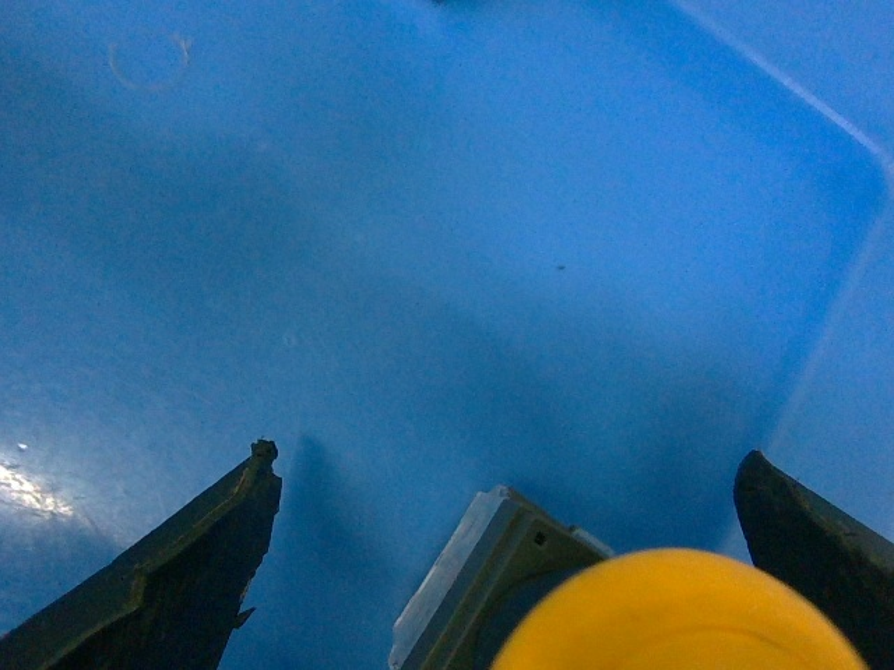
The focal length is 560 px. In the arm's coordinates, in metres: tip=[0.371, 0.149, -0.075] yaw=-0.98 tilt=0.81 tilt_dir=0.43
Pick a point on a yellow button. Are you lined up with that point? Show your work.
Yellow button: at (671, 614)
Spot straight below the gripper: (487, 476)
Error right in the picture ≈ 0.008 m
Error up in the picture ≈ -0.016 m
Picture right, in the arm's axes = (cos(yaw), sin(yaw)) = (cos(-0.98), sin(-0.98)) = (0.557, -0.830)
Picture up, in the arm's axes = (-sin(yaw), cos(yaw)) = (0.830, 0.557)
Move = error right × picture right + error up × picture up = 0.008 × (0.557, -0.830) + (-0.016) × (0.830, 0.557) = (-0.009, -0.016) m
Goal = tip + move = (0.371, 0.149) + (-0.009, -0.016) = (0.362, 0.133) m
Length of the move = √((-0.009)² + (-0.016)²) = 0.018 m
Lined up (within 0.02 m)? 0.018 < 0.02, so yes
